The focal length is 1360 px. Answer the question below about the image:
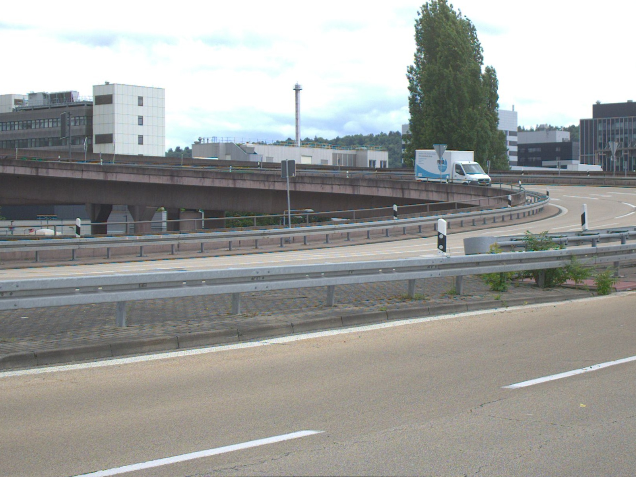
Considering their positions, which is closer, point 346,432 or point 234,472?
point 234,472

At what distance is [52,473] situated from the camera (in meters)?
7.99

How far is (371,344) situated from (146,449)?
6.79 meters

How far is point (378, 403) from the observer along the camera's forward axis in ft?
36.3

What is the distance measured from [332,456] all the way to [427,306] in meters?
10.3

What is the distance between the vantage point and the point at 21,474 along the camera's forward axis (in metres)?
7.94

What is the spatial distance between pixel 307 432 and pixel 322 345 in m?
5.73

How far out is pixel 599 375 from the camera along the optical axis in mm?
12950

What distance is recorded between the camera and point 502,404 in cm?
1101

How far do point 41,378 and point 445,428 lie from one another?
4.19m

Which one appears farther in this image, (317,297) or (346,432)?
(317,297)

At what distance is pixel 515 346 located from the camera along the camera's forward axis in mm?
15303

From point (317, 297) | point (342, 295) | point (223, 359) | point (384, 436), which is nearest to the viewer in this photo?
point (384, 436)

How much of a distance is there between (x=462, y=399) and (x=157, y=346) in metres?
4.28

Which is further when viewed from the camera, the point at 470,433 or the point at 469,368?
the point at 469,368

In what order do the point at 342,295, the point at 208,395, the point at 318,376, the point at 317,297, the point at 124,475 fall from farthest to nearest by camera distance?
the point at 317,297 > the point at 342,295 > the point at 318,376 > the point at 208,395 > the point at 124,475

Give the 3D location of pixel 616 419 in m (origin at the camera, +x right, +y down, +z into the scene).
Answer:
(2.27, 1.37, 10.38)

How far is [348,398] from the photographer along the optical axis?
11352 mm

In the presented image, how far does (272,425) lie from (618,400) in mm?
3173

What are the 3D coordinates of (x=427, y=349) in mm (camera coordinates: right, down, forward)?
(1195, 1211, 14945)

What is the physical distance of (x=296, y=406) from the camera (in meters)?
10.9

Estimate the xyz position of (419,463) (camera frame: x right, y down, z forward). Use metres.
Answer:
(0.63, 1.38, 8.44)

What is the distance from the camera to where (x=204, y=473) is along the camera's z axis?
806cm
